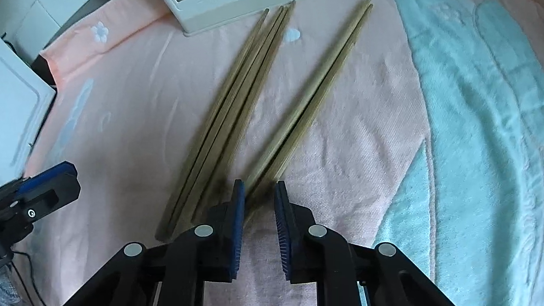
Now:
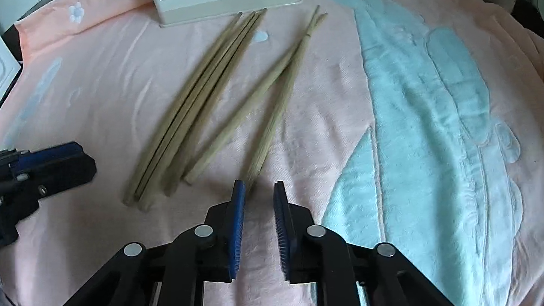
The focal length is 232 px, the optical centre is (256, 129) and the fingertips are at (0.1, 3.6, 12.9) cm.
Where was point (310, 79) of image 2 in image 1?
[352, 83]
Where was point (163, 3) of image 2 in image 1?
[182, 12]
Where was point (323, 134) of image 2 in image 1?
[370, 155]
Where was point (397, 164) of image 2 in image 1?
[455, 185]
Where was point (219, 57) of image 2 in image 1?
[248, 66]
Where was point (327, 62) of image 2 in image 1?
[370, 59]
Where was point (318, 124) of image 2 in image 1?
[364, 143]
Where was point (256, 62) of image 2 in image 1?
[289, 67]
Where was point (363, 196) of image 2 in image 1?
[415, 229]
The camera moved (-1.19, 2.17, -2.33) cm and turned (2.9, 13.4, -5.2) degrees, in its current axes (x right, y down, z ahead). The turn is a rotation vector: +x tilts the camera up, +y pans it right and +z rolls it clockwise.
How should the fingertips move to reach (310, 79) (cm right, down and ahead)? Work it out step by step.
In image 1: (352, 83)
Lens distortion: small
With the camera's turn undone = (352, 83) rotated by (-2.9, -13.4, 5.2) degrees = (296, 104)
Parallax in y = 104 - 79 = 25 px
Pixels from centre = 104 - 129 = -25 px
Depth = (focal length * move down - pixels from centre * move ahead) / parallax = (232 * 2.17 - (-25) * (-2.33)) / 25 = (503.44 - 58.25) / 25 = 445.19 / 25 = 17.8 cm
Right of the camera: about 4.3 cm
Down from the camera: about -4.0 cm
From the fingertips = (right, down, depth) - fingertips = (4.3, -4.0, 17.8) - (0.1, 3.6, 12.9) = (4.2, -7.6, 4.9) cm
Between the fingers? no
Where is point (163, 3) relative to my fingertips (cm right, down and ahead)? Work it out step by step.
In image 1: (182, 12)
Lens distortion: too large to triangulate
Estimated depth: about 24.2 cm
Right of the camera: about -11.7 cm
Down from the camera: about -15.8 cm
From the fingertips = (right, down, depth) - fingertips = (-11.7, -15.8, 24.2) - (0.1, 3.6, 12.9) = (-11.8, -19.4, 11.3) cm
Between the fingers? no
